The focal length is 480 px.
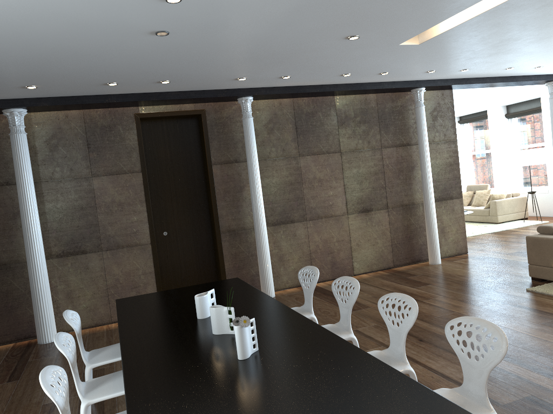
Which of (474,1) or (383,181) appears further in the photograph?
(383,181)

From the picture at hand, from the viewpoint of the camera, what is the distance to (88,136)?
6363mm

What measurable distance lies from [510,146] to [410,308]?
939cm

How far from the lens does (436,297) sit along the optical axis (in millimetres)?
5943

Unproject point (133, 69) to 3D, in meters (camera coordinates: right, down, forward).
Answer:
(-1.49, -1.44, 4.99)

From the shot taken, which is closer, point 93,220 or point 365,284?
point 93,220

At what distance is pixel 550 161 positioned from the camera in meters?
11.7

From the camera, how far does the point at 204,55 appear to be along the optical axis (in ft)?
15.7

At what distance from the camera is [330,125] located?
755cm

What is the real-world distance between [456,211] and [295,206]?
3.02 metres

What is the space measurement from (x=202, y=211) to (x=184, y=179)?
21.2 inches

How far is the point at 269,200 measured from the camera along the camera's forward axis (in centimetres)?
723

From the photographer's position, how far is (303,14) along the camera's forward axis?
12.8 ft

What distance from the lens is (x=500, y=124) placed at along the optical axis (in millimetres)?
13029

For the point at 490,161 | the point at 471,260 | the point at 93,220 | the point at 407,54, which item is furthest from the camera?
the point at 490,161

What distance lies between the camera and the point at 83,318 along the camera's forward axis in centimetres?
637

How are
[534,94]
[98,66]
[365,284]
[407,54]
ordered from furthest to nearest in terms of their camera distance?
1. [534,94]
2. [365,284]
3. [407,54]
4. [98,66]

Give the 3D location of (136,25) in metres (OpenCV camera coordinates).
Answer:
(-1.09, -1.42, 3.73)

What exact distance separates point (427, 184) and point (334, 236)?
5.88 feet

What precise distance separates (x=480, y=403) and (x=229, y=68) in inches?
168

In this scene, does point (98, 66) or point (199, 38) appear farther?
point (98, 66)

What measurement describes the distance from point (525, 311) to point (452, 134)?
13.4ft

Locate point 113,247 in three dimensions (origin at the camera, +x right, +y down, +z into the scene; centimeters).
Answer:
(-220, 55, 648)
